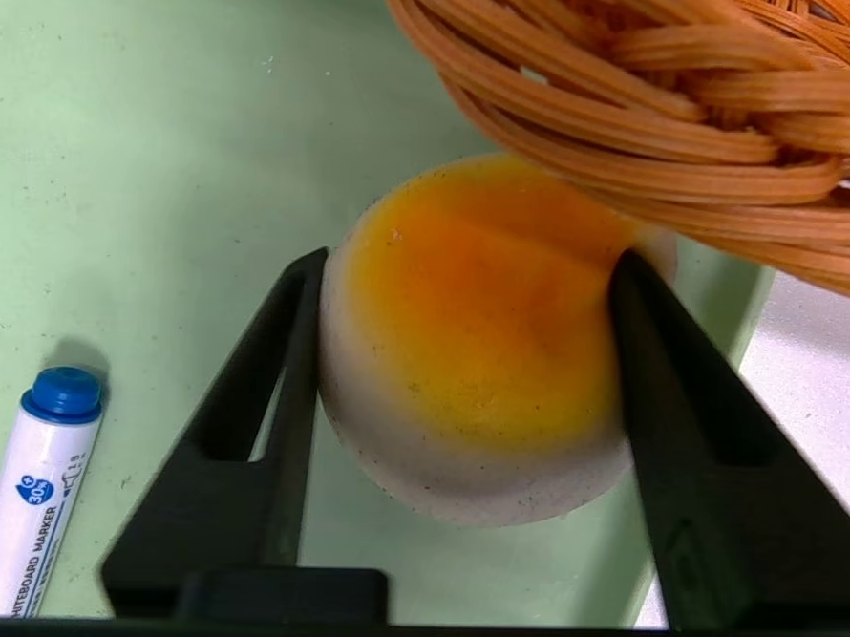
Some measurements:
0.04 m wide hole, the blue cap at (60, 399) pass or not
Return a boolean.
True
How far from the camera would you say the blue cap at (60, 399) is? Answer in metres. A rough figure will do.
About 0.13 m.
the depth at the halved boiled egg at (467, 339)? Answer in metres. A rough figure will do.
About 0.11 m.
